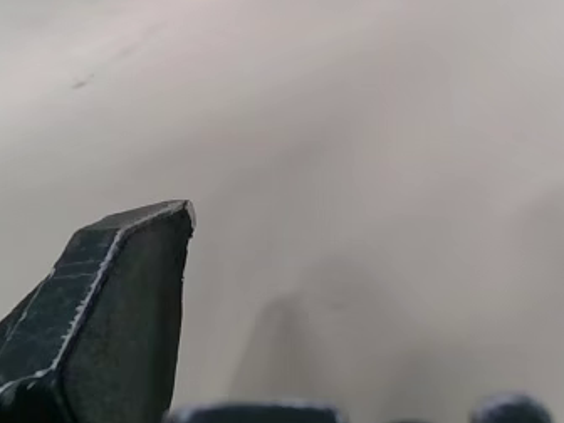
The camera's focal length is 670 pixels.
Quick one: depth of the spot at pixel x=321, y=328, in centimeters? The camera is 11.9 cm from the spot at pixel x=321, y=328.
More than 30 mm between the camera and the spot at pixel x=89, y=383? yep
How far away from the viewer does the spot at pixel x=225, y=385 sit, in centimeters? Depth: 11.6 cm.
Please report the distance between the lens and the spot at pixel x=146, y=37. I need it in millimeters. Approximately 188 mm.
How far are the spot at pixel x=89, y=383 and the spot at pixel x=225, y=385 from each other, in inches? ~2.1 in
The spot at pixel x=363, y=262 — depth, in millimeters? About 125 mm from the camera.
